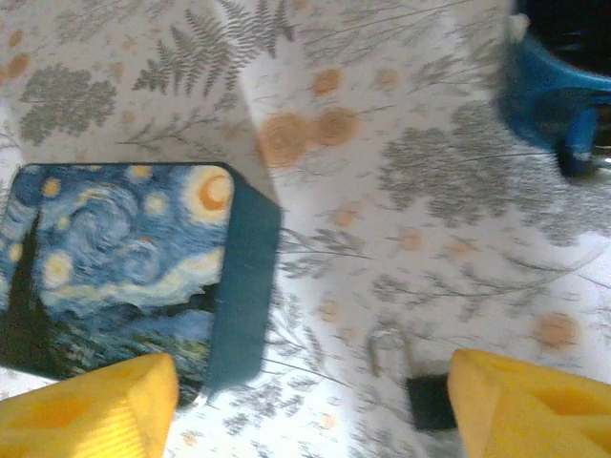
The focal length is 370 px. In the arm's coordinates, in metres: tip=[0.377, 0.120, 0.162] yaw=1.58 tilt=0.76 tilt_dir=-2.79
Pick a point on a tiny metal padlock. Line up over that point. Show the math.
Tiny metal padlock: pixel (427, 401)
Going straight down, the gripper lands at: (383, 345)
Gap right in the image ≈ 0.024 m
Gap up in the image ≈ -0.029 m
Image right, in the arm's axes = (cos(yaw), sin(yaw)) = (cos(1.58), sin(1.58)) = (-0.009, 1.000)
Image up, in the arm's axes = (-sin(yaw), cos(yaw)) = (-1.000, -0.009)
Move = gap right × image right + gap up × image up = 0.024 × (-0.009, 1.000) + (-0.029) × (-1.000, -0.009) = (0.029, 0.024) m
New position = tip + move = (0.377, 0.120) + (0.029, 0.024) = (0.406, 0.144) m
Length of the move = √(0.029² + 0.024²) = 0.038 m
Lined up already (within 0.02 m)? 0.038 ≥ 0.02, so no
